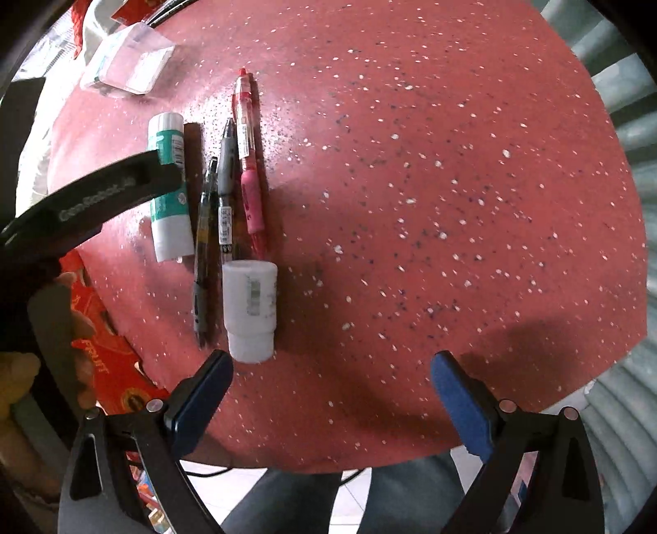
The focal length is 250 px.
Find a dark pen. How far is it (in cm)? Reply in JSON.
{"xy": [203, 247], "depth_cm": 17.2}
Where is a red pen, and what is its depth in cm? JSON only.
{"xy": [249, 164], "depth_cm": 15.6}
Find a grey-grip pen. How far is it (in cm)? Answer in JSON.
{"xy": [225, 185], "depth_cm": 15.9}
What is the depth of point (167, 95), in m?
0.166
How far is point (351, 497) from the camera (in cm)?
94.1
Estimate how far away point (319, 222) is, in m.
0.166
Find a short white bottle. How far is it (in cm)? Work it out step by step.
Pixel: (249, 310)
Endpoints: (223, 311), (276, 311)
Size in pixels = 276 - 223 = 53 px
Real size: about 3.4 cm
Distance from the camera = focal length * real size / size in pixels = 250 * 3.4 / 53 = 16.0 cm
